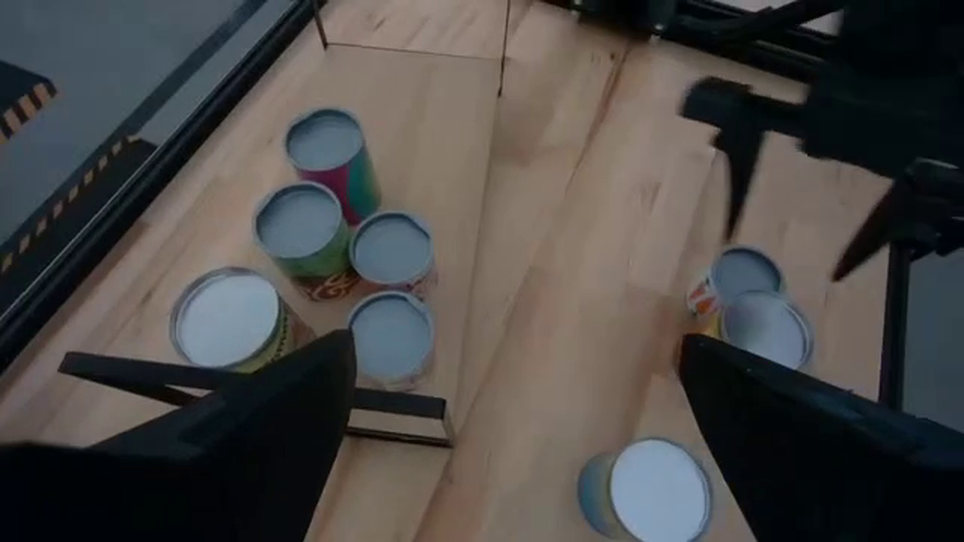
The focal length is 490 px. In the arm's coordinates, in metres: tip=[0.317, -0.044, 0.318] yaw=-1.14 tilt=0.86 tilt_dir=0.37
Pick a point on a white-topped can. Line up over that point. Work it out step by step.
White-topped can: pixel (643, 482)
Going straight down, the gripper lands at: (474, 493)
Error right in the image ≈ 0.106 m
Error up in the image ≈ -0.001 m
Image right, in the arm's axes = (cos(yaw), sin(yaw)) = (cos(-1.14), sin(-1.14)) = (0.418, -0.909)
Image up, in the arm's axes = (-sin(yaw), cos(yaw)) = (0.909, 0.418)
Move = error right × image right + error up × image up = 0.106 × (0.418, -0.909) + (-0.001) × (0.909, 0.418) = (0.043, -0.097) m
New position = tip + move = (0.317, -0.044) + (0.043, -0.097) = (0.360, -0.141) m
Length of the move = √(0.043² + (-0.097)²) = 0.106 m
Lined up to begin with (within 0.02 m)? 0.106 ≥ 0.02, so no
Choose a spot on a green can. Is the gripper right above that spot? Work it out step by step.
Green can: pixel (303, 235)
Going straight down, the gripper lands at: (474, 493)
Error right in the image ≈ -0.128 m
Error up in the image ≈ 0.158 m
Image right, in the arm's axes = (cos(yaw), sin(yaw)) = (cos(-1.14), sin(-1.14)) = (0.418, -0.909)
Image up, in the arm's axes = (-sin(yaw), cos(yaw)) = (0.909, 0.418)
Move = error right × image right + error up × image up = -0.128 × (0.418, -0.909) + 0.158 × (0.909, 0.418) = (0.090, 0.182) m
New position = tip + move = (0.317, -0.044) + (0.090, 0.182) = (0.407, 0.138) m
Length of the move = √(0.090² + 0.182²) = 0.203 m
Lined up (within 0.02 m)? 0.203 ≥ 0.02, so no
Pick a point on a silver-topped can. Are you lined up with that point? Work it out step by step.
Silver-topped can: pixel (389, 249)
Going straight down, the gripper lands at: (474, 493)
Error right in the image ≈ -0.070 m
Error up in the image ≈ 0.163 m
Image right, in the arm's axes = (cos(yaw), sin(yaw)) = (cos(-1.14), sin(-1.14)) = (0.418, -0.909)
Image up, in the arm's axes = (-sin(yaw), cos(yaw)) = (0.909, 0.418)
Move = error right × image right + error up × image up = -0.070 × (0.418, -0.909) + 0.163 × (0.909, 0.418) = (0.119, 0.132) m
New position = tip + move = (0.317, -0.044) + (0.119, 0.132) = (0.436, 0.088) m
Length of the move = √(0.119² + 0.132²) = 0.178 m
Lined up (within 0.02 m)? 0.178 ≥ 0.02, so no
